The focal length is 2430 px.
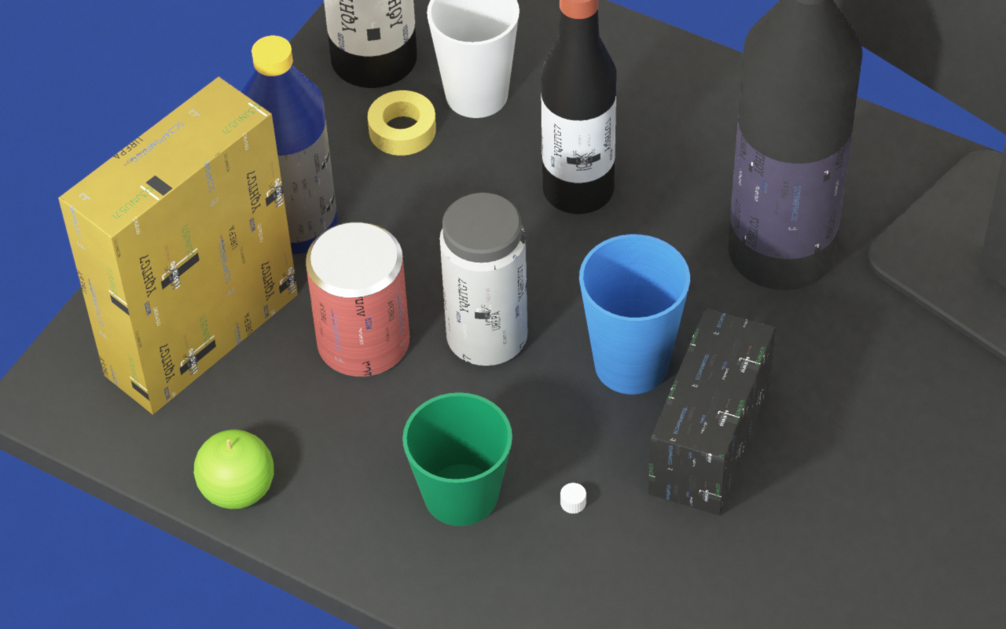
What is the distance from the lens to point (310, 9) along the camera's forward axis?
3.41 m

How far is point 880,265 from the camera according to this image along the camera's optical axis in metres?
1.96

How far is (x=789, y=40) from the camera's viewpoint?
1767mm

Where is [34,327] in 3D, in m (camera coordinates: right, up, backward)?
(-0.595, -0.016, -3.080)

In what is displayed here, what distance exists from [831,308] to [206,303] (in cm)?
49.9

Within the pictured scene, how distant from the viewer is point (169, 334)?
185.6cm

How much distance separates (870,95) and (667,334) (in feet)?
5.01

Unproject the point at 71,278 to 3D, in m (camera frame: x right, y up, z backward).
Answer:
(-0.556, 0.046, -3.127)

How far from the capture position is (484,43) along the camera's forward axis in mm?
1999

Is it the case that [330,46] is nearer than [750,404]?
No

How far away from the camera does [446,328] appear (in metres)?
1.92

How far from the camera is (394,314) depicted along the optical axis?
1874 mm

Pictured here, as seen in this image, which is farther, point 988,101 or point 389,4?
point 389,4

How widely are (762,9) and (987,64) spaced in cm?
157.2

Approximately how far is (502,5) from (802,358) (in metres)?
0.40

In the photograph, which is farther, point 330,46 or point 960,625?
point 330,46

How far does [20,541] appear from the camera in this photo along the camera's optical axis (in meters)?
2.88
